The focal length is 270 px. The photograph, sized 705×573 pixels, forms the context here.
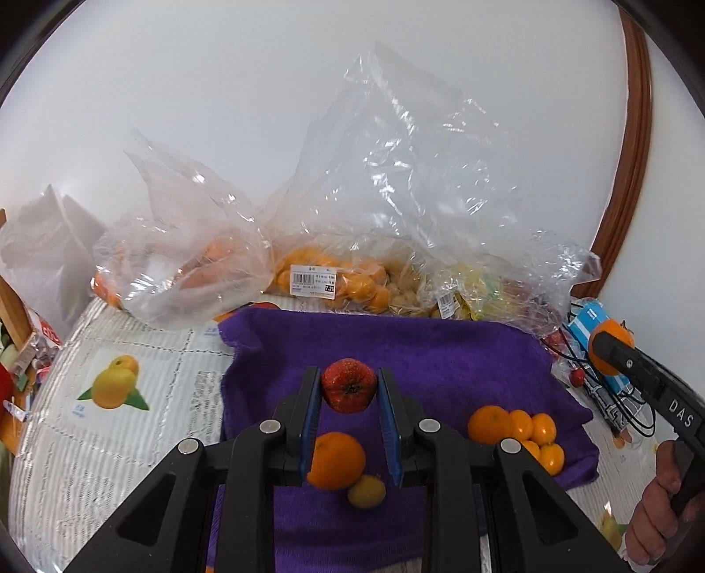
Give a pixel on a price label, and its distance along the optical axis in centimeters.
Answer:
[313, 282], 31.3 centimeters

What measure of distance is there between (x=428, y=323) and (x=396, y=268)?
78 millimetres

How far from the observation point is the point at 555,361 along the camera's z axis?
30.7cm

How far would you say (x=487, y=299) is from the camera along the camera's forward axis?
29.3cm

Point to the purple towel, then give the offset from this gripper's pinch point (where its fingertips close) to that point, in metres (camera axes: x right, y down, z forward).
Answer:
(440,352), offset (0.104, 0.017, 0.158)

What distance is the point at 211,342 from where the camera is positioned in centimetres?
24.6

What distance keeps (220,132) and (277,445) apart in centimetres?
38.8

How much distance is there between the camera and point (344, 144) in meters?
0.166

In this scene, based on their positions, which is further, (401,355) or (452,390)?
(401,355)

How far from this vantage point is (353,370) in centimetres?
11.0

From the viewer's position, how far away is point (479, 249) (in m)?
0.260

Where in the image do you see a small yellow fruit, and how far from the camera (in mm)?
[366, 491], 146 mm

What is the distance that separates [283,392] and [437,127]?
0.298 metres

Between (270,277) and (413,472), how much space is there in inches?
6.89

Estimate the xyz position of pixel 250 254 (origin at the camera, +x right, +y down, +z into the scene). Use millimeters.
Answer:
(-78, -41, 203)

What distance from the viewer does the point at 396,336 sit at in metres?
0.276

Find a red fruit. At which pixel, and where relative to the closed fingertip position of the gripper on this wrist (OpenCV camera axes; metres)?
[348, 386], offset (0.000, -0.002, -0.023)

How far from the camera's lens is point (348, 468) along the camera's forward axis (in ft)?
0.485

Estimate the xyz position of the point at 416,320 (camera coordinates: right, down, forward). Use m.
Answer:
(0.072, 0.014, 0.278)

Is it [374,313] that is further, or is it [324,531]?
[374,313]

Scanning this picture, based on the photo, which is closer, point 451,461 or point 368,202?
point 451,461
